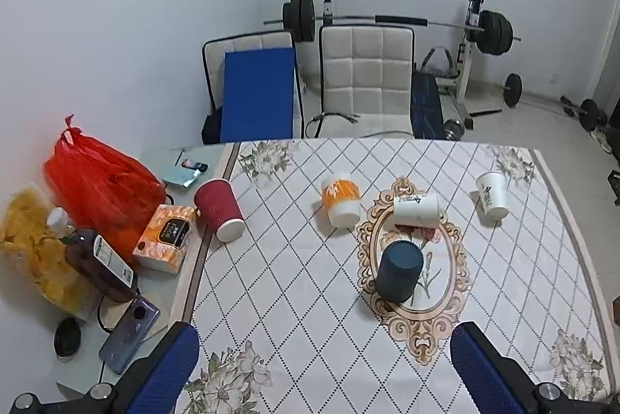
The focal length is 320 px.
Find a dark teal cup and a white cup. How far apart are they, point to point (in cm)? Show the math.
Dark teal cup: pixel (399, 270), depth ≈ 46.0 cm
White cup: pixel (416, 210), depth ≈ 58.1 cm
Gap in the image plane ≈ 11.5 cm
Depth gap = 58.1 − 46.0 = 12.1 cm
Distance = √(gap in the image plane² + depth gap²) = √(11.5² + 12.1²) = 16.7 cm
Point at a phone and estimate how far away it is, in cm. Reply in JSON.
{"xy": [130, 334], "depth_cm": 50.6}
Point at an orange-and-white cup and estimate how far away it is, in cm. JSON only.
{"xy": [341, 204], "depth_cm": 59.0}
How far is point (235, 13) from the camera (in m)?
1.395
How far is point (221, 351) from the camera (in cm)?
49.7
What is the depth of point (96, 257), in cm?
44.7
